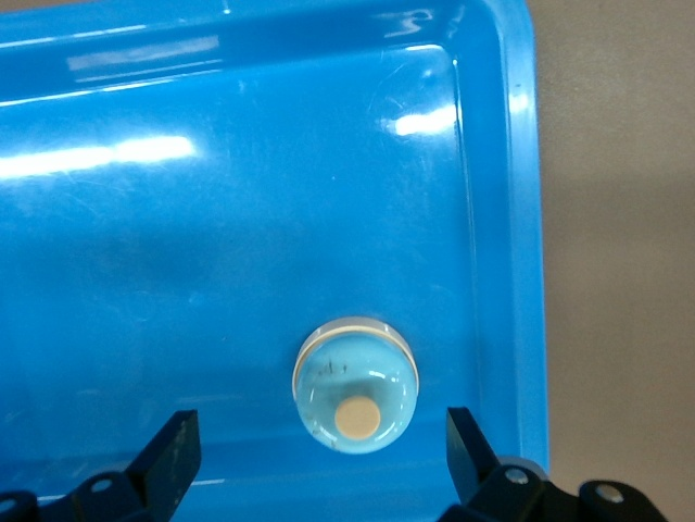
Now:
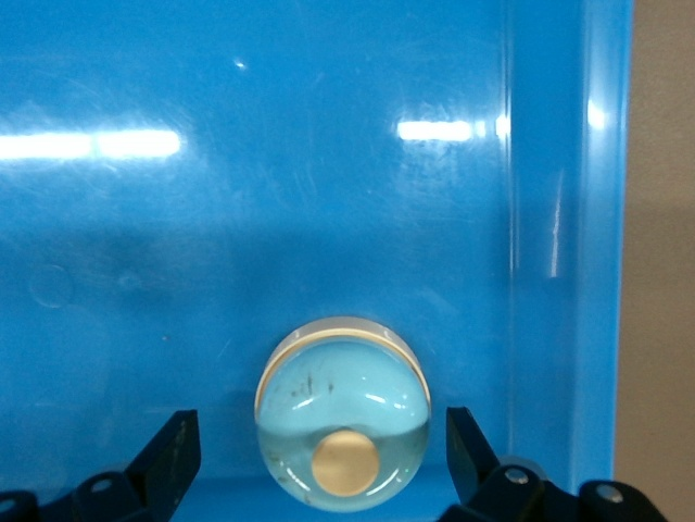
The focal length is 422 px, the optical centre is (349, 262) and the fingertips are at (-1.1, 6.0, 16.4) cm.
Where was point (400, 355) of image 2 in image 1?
[394, 342]
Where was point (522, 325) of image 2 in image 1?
[482, 305]
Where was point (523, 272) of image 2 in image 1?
[478, 257]
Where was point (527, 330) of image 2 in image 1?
[485, 309]
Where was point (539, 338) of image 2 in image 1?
[492, 315]
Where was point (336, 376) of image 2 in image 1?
[349, 360]
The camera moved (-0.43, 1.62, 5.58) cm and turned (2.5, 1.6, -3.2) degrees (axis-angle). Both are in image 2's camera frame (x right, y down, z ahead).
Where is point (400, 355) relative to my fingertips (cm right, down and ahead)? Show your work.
Same point in image 1: (394, 342)
Lens distortion: small
Corrected for the turn = (394, 342) rotated by (-2.5, -1.6, 3.2) degrees = (377, 363)
Disparity in x = 377 - 400 = -23 px
Pixels from centre = 377 - 349 = 28 px
Depth = (focal length · move right - pixels from centre · move ahead) / disparity = (422 · (-0.43) - 28 · 5.58) / (-23) = (-181.46 - 156.24) / (-23) = -337.7 / (-23) = 14.7 cm
Right of the camera = (x - centre x) · depth / focal length = (400 - 349) · 14.7 / 422 = 1.8 cm
Down from the camera = (y - centre y) · depth / focal length = (355 - 262) · 14.7 / 422 = 3.2 cm
From the fingertips = (right, down, depth) - fingertips = (1.8, 3.2, 14.7) - (-1.1, 6.0, 16.4) = (2.9, -2.8, -1.7) cm
Between the fingers? no
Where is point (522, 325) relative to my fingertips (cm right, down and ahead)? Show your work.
Same point in image 1: (482, 305)
Lens distortion: small
Corrected for the turn = (482, 305) rotated by (-2.5, -1.6, 3.2) degrees = (467, 330)
Disparity in x = 467 - 522 = -55 px
Pixels from centre = 467 - 349 = 118 px
Depth = (focal length · move right - pixels from centre · move ahead) / disparity = (422 · (-0.43) - 118 · 5.58) / (-55) = (-181.46 - 658.44) / (-55) = -839.9 / (-55) = 15.3 cm
Right of the camera = (x - centre x) · depth / focal length = (522 - 349) · 15.3 / 422 = 6.3 cm
Down from the camera = (y - centre y) · depth / focal length = (325 - 262) · 15.3 / 422 = 2.3 cm
From the fingertips = (right, down, depth) - fingertips = (6.3, 2.3, 15.3) - (-1.1, 6.0, 16.4) = (7.4, -3.7, -1.1) cm
Between the fingers? no
